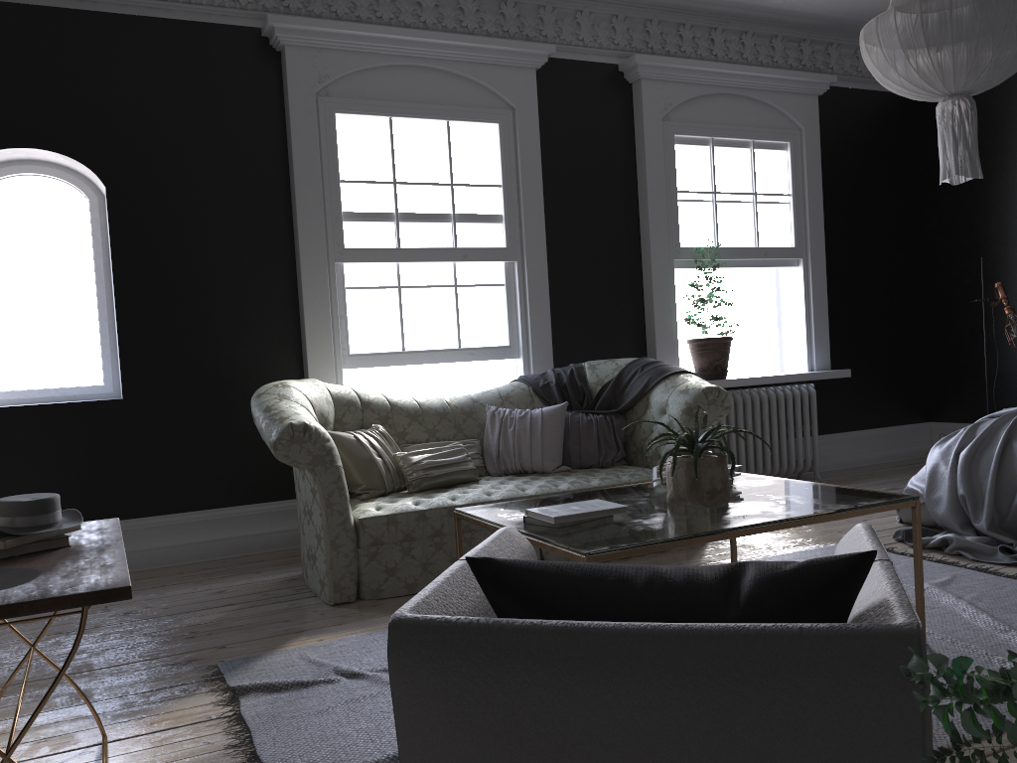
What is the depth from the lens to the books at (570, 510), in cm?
319.8
